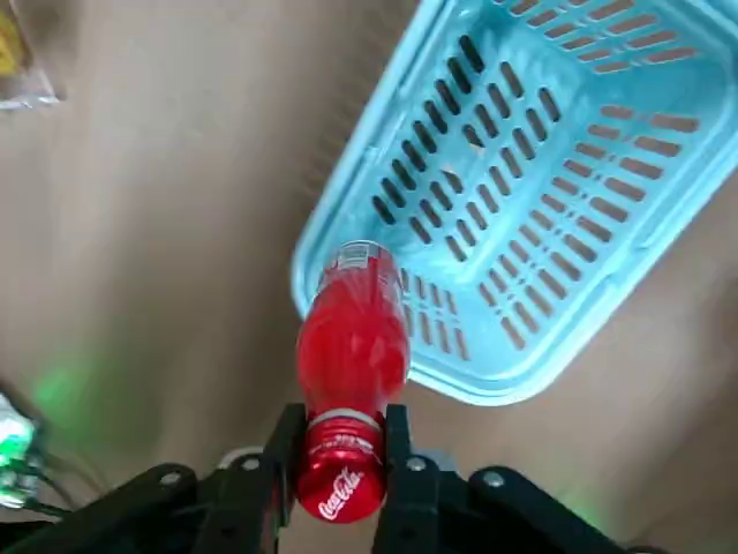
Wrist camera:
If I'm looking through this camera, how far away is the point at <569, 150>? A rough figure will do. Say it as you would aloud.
Forty-five centimetres.
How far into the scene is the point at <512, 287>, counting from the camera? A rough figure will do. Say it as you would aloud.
Forty-four centimetres.
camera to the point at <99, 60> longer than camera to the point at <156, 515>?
Yes.
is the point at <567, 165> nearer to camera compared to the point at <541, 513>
No.
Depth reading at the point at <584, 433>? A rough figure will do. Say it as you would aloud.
Sixty-three centimetres.
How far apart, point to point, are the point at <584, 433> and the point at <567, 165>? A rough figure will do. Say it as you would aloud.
Forty centimetres.
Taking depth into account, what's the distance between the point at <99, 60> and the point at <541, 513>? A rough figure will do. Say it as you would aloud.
Fifty-two centimetres.
